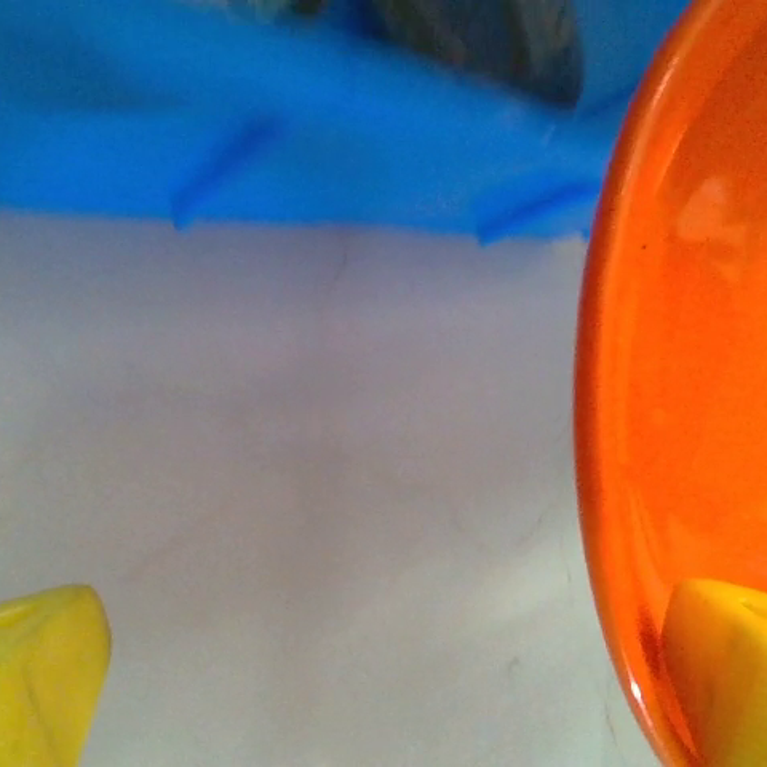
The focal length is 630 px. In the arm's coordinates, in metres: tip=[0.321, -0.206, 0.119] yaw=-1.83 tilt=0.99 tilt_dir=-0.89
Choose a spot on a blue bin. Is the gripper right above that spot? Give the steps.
Blue bin: pixel (178, 112)
Going straight down, the gripper lands at: (122, 597)
Gap right in the image ≈ -0.026 m (measured parallel to the ground, though from here the point appears right of the landing spot)
Gap up in the image ≈ 0.098 m
Image right, in the arm's axes = (cos(yaw), sin(yaw)) = (cos(-1.83), sin(-1.83)) = (-0.256, -0.967)
Image up, in the arm's axes = (-sin(yaw), cos(yaw)) = (0.967, -0.256)
Move = gap right * image right + gap up * image up = -0.026 * (-0.256, -0.967) + 0.098 * (0.967, -0.256) = (0.101, 0.000) m
Target = tip + move = (0.321, -0.206) + (0.101, 0.000) = (0.422, -0.206) m
Distance to move = sqrt(0.101^2 + 0.000^2) = 0.101 m
Lined up (within 0.02 m)? 0.101 >= 0.02, so no
